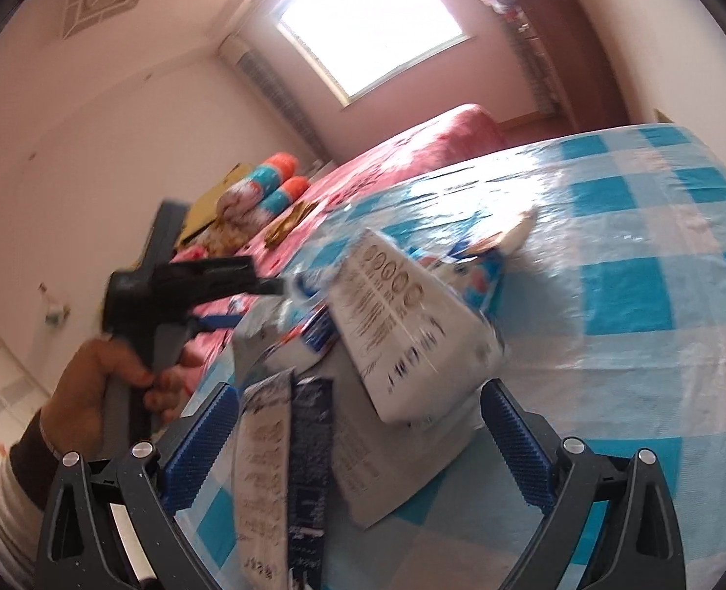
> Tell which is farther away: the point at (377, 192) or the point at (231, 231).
The point at (231, 231)
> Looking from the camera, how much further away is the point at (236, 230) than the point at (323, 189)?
0.34 metres
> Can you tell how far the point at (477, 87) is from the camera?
1.93 metres
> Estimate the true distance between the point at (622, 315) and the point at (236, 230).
2.36 metres
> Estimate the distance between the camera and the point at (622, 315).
0.12 metres
